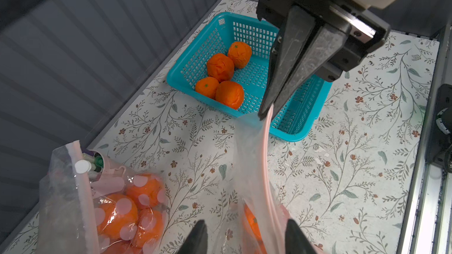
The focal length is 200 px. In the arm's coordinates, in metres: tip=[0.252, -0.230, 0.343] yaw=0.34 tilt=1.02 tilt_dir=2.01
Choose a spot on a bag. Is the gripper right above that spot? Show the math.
Bag: pixel (106, 241)
Going straight down, the gripper lands at: (271, 241)
Gap right in the picture ≈ -0.256 m
Gap up in the picture ≈ -0.001 m
Picture right, in the arm's axes = (cos(yaw), sin(yaw)) = (cos(0.34), sin(0.34)) = (0.943, 0.333)
Picture up, in the arm's axes = (-sin(yaw), cos(yaw)) = (-0.333, 0.943)
Move = gap right × picture right + gap up × picture up = -0.256 × (0.943, 0.333) + (-0.001) × (-0.333, 0.943) = (-0.241, -0.086) m
Goal = tip + move = (0.252, -0.230) + (-0.241, -0.086) = (0.011, -0.316) m
Distance to move = √((-0.241)² + (-0.086)²) = 0.256 m
Lined up (within 0.02 m)? 0.256 ≥ 0.02, so no
